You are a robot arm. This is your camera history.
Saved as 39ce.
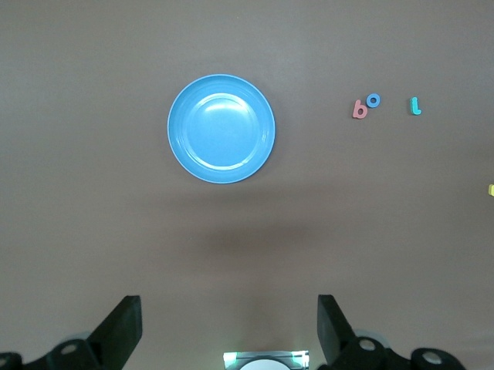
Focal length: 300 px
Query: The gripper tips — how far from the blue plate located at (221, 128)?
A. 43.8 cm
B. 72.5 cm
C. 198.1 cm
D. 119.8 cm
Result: A.
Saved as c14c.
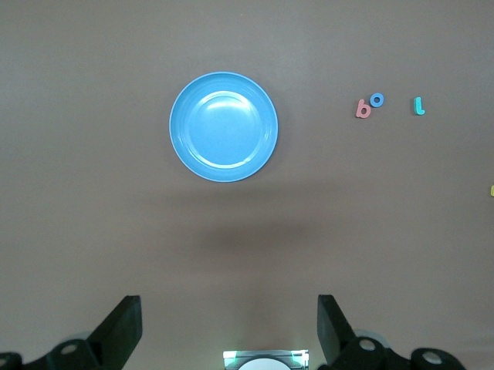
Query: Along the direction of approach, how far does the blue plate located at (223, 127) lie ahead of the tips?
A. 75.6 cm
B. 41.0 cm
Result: B.
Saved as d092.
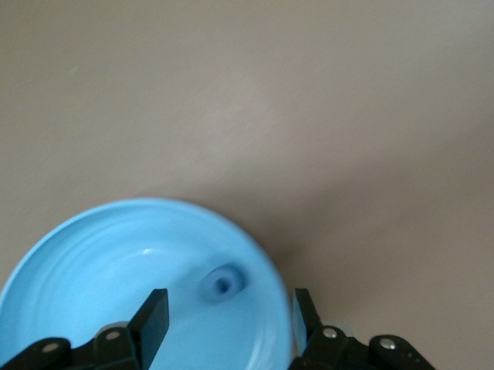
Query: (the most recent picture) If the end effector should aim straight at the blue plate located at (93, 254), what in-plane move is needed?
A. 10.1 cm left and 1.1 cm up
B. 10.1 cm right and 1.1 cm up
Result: A.
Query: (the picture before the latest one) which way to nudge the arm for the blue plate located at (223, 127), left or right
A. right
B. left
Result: B.
